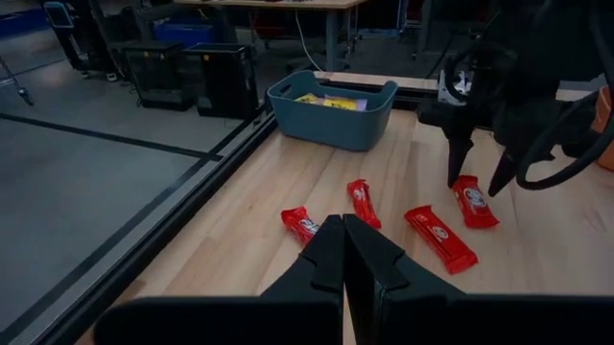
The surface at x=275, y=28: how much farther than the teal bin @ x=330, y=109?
280 cm.
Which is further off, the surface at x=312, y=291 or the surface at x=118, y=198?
The surface at x=118, y=198.
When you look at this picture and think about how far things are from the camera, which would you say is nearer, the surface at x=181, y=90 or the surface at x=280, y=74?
The surface at x=181, y=90.
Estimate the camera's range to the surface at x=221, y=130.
235 cm.
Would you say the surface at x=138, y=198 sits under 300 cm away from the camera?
Yep.
